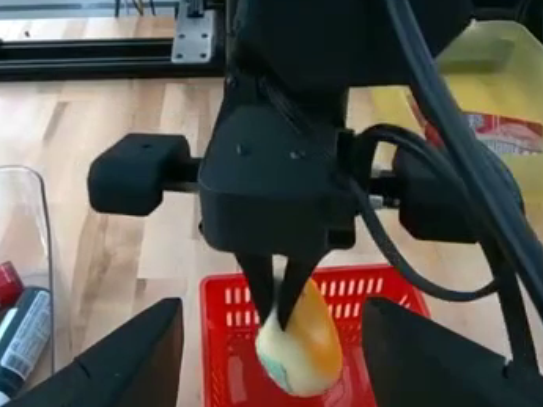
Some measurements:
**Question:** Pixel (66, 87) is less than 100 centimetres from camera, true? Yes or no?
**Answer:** yes

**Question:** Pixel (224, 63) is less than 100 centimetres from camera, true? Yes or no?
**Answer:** yes

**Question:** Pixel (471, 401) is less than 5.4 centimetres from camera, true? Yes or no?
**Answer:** no

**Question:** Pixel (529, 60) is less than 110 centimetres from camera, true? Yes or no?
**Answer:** yes

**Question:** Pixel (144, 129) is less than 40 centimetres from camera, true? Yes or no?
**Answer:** no

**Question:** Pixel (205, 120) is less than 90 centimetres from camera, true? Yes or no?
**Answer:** yes

